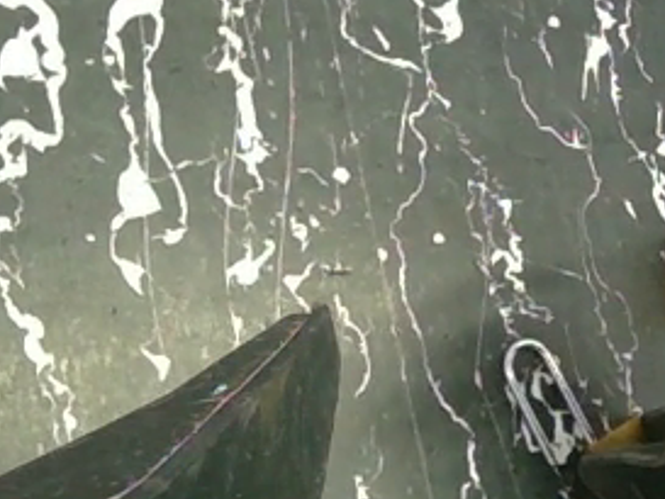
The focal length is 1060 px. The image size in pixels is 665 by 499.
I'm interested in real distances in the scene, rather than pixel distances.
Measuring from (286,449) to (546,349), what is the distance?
338 mm

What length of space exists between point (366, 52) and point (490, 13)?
0.222ft

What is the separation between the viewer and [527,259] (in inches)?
18.02

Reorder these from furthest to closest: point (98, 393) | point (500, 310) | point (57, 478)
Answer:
point (500, 310), point (98, 393), point (57, 478)

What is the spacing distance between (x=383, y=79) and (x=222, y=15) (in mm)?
70

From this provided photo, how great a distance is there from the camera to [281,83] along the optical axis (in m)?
0.434

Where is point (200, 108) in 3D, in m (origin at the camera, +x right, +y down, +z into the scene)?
(-0.048, -0.054, 0.420)

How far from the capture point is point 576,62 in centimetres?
48.7

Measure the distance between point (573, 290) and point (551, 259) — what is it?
0.017 meters

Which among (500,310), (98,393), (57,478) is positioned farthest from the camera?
(500,310)

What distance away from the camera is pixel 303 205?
0.427 m

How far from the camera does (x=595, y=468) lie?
1.403 ft

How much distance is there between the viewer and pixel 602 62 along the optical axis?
0.493 m

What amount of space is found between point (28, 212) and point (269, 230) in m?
0.085

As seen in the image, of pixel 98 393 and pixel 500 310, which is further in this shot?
pixel 500 310

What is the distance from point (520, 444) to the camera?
439mm

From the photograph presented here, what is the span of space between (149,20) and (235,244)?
9.2 centimetres

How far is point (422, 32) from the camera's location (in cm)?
46.1

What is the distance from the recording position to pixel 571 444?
0.448 metres

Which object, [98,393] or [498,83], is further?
[498,83]

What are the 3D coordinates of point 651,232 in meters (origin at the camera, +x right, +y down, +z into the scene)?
(0.152, -0.008, 0.484)

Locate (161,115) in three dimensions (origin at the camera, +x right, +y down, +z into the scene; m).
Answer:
(-0.061, -0.051, 0.415)
